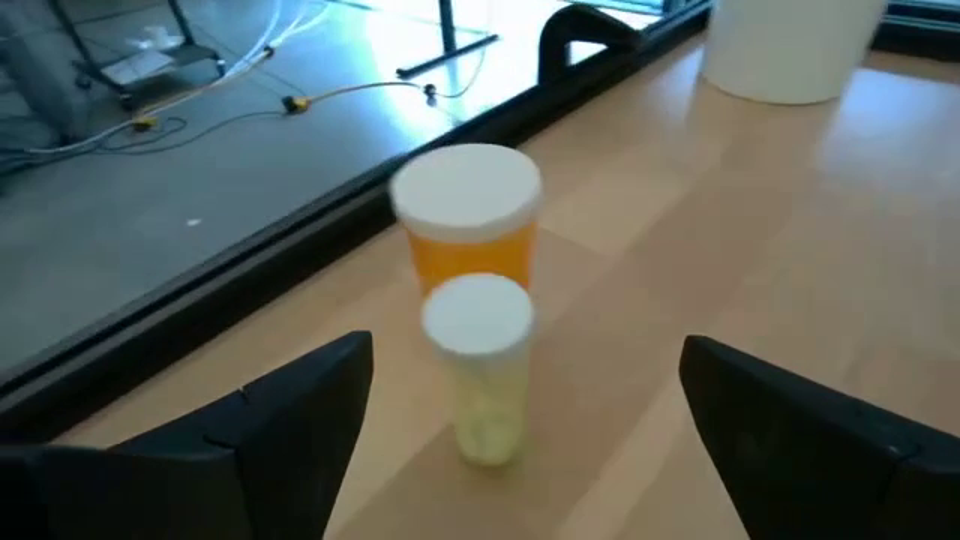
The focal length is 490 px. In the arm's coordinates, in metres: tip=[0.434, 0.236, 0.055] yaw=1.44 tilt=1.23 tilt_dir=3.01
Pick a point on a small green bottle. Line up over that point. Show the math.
Small green bottle: at (480, 368)
Spot straight below the gripper: (528, 366)
Error right in the image: about -0.011 m
Error up in the image: about 0.000 m
Image right, in the arm's axes = (cos(yaw), sin(yaw)) = (cos(1.44), sin(1.44)) = (0.130, 0.991)
Image up, in the arm's axes = (-sin(yaw), cos(yaw)) = (-0.991, 0.130)
Move = error right * image right + error up * image up = -0.011 * (0.130, 0.991) + 0.000 * (-0.991, 0.130) = (-0.001, -0.011) m
New position = tip + move = (0.434, 0.236) + (-0.001, -0.011) = (0.433, 0.225) m
Distance to move = sqrt((-0.001)^2 + (-0.011)^2) = 0.011 m
Lined up before the move (within 0.02 m)? 0.011 < 0.02, so yes
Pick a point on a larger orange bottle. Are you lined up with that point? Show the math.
Larger orange bottle: at (468, 218)
Spot straight below the gripper: (528, 366)
Error right in the image: about -0.014 m
Error up in the image: about 0.044 m
Image right, in the arm's axes = (cos(yaw), sin(yaw)) = (cos(1.44), sin(1.44)) = (0.130, 0.991)
Image up, in the arm's axes = (-sin(yaw), cos(yaw)) = (-0.991, 0.130)
Move = error right * image right + error up * image up = -0.014 * (0.130, 0.991) + 0.044 * (-0.991, 0.130) = (-0.045, -0.008) m
New position = tip + move = (0.434, 0.236) + (-0.045, -0.008) = (0.389, 0.228) m
Distance to move = sqrt((-0.045)^2 + (-0.008)^2) = 0.046 m
Lined up (within 0.02 m)? 0.046 >= 0.02, so no
